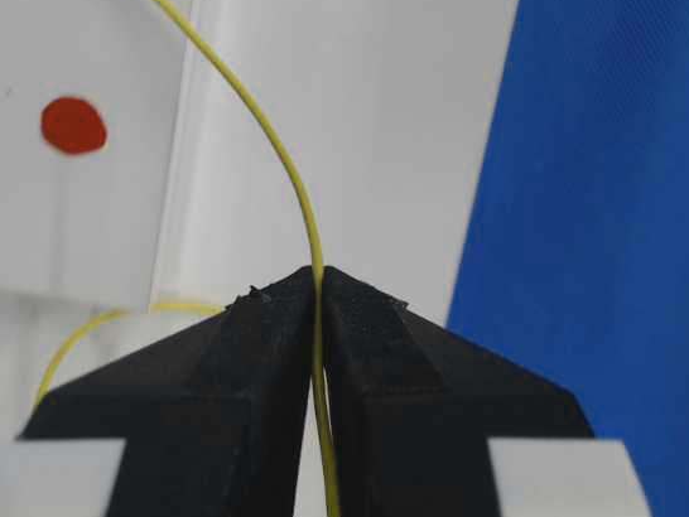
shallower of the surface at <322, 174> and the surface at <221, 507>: The surface at <221, 507>.
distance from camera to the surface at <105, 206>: 210 millimeters.
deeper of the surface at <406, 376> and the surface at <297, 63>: The surface at <297, 63>.
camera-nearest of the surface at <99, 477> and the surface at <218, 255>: The surface at <99, 477>.
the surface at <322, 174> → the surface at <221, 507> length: 176 millimeters.
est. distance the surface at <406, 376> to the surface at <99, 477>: 36 millimeters.
